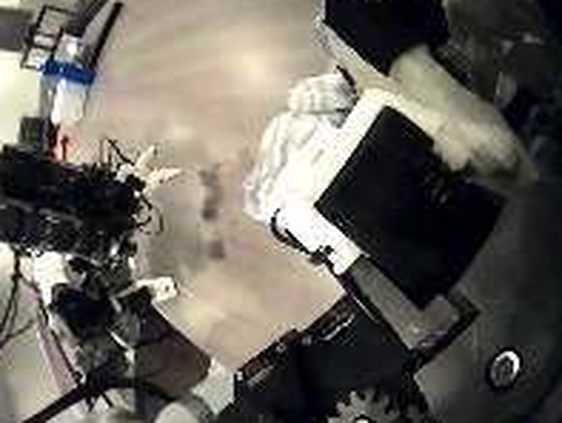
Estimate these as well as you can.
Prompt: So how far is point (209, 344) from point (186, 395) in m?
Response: 0.133 metres

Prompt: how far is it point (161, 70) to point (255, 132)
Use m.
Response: 0.320 metres

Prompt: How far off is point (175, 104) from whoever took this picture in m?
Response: 0.372 metres

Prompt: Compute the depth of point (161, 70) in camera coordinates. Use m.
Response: 0.391 metres

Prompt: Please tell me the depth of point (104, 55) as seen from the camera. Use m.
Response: 0.530 metres

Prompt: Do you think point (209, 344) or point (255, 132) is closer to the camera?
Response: point (255, 132)

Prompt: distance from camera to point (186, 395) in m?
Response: 0.317 metres

